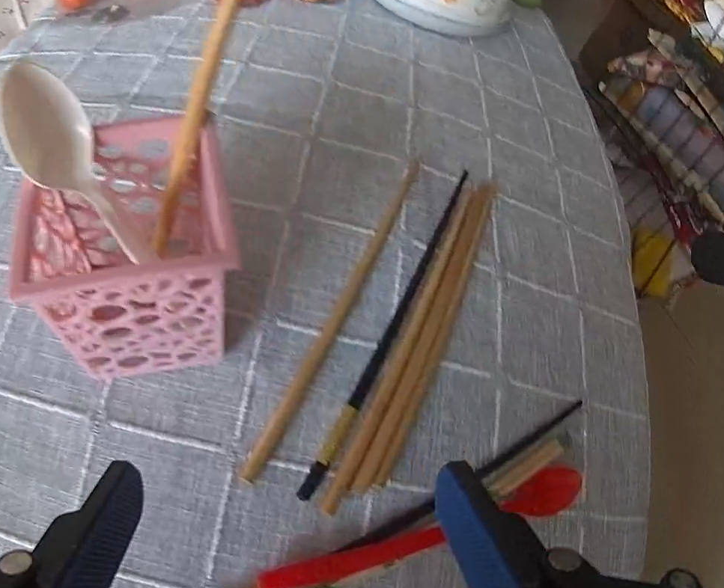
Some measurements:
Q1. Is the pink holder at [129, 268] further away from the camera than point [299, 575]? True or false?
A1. False

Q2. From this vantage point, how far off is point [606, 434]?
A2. ~26.4 centimeters

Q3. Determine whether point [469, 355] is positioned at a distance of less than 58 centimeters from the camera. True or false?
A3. True

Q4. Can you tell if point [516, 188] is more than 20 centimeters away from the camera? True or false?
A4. True

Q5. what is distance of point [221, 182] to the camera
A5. ~15.0 centimeters

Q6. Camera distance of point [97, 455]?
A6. ~18.0 centimeters

